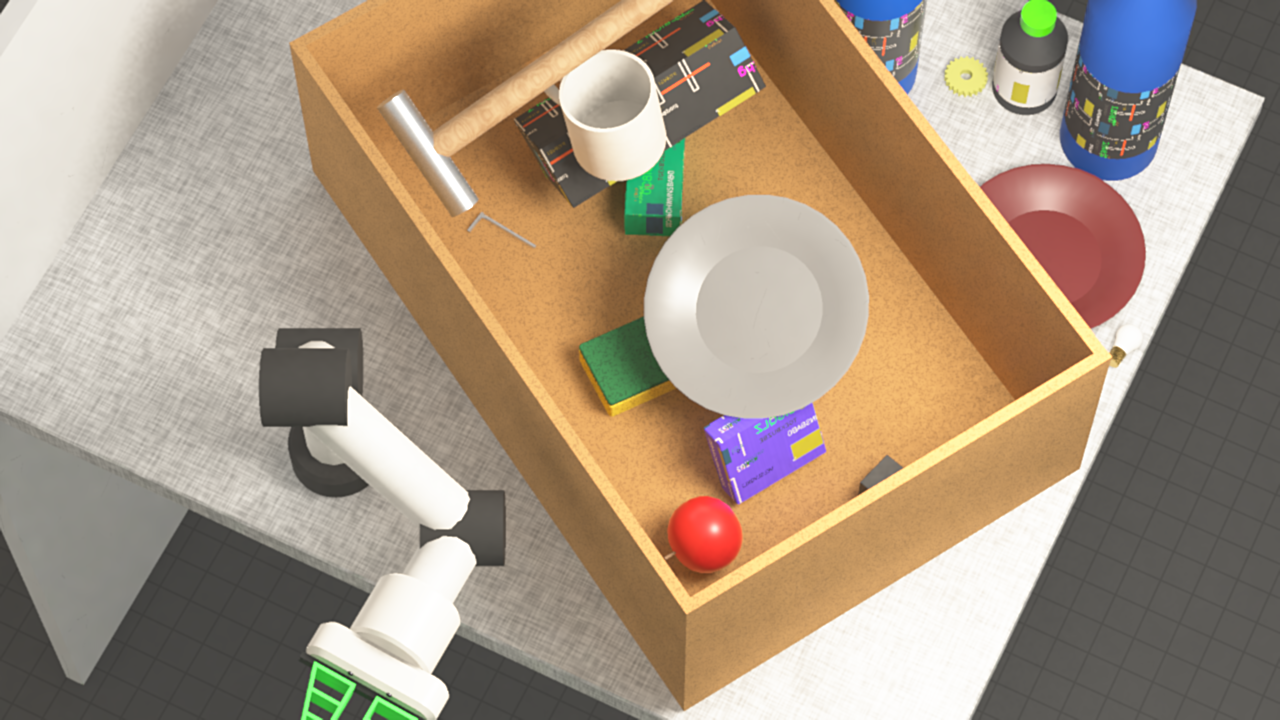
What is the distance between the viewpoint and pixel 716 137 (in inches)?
118.88

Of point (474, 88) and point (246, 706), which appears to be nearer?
point (474, 88)

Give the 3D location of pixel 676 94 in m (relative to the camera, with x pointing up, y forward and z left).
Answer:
(0.228, 2.925, -0.031)

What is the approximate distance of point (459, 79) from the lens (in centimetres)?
300.7

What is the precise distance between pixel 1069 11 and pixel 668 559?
4.181 feet

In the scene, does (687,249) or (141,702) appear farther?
(141,702)

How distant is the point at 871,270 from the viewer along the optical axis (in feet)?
9.72

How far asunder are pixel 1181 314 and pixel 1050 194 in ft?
2.55

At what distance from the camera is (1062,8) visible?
3891 mm

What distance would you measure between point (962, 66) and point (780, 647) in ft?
1.91

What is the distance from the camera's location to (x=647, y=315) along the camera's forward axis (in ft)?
9.34

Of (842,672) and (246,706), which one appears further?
(246,706)

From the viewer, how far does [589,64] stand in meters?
2.85

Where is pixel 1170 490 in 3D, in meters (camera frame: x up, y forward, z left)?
(-0.139, 3.633, -0.565)

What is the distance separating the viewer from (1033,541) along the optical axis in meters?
2.86

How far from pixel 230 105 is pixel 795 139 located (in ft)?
1.65

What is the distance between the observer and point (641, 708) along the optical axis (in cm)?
279.4

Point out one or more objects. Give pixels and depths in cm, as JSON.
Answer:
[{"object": "hammer", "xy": [501, 102], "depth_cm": 281.0}, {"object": "plate", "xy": [756, 306], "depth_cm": 285.0}]
